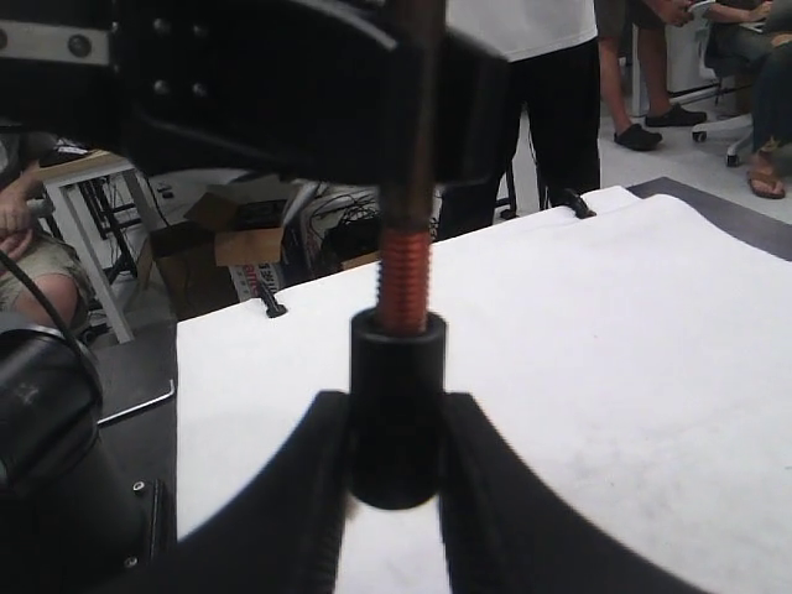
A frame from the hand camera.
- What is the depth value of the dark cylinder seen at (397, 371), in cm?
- 10.5 centimeters.
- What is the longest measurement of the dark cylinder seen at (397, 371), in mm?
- 32 millimeters.
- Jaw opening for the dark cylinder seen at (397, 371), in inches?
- 0.6 inches.
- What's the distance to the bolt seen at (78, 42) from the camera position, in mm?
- 138 millimeters.
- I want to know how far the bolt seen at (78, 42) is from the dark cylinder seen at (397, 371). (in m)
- 0.105 meters.
